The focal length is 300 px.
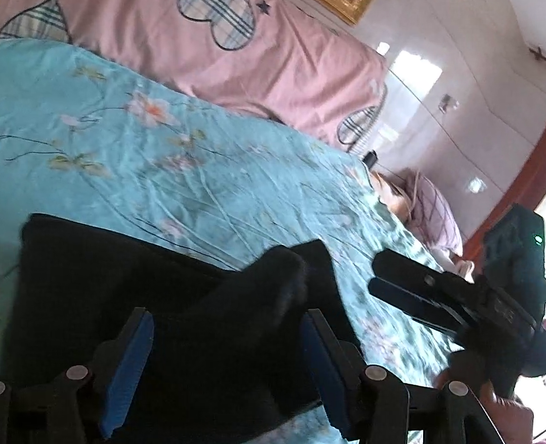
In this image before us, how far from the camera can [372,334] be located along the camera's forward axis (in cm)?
33.7

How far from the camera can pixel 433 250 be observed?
145.5cm

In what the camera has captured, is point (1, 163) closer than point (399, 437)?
No

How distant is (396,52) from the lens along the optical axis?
1009 mm

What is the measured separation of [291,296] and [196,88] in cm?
57.9

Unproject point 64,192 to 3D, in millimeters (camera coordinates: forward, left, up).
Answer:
(260, 218, 35)

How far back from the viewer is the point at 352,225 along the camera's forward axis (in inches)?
21.73

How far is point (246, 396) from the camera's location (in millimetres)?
151

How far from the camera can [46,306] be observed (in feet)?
0.42

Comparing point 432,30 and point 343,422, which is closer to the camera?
point 343,422

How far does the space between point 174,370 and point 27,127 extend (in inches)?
14.41

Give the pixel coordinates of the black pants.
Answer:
(116, 298)

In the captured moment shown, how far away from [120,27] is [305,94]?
0.50 m

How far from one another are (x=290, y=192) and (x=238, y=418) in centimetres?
41.5

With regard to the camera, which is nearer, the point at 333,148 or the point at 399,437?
the point at 399,437

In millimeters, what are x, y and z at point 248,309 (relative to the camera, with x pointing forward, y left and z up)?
(180, 14, -54)

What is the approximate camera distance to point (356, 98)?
87.0 cm

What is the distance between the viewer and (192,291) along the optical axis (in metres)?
0.19
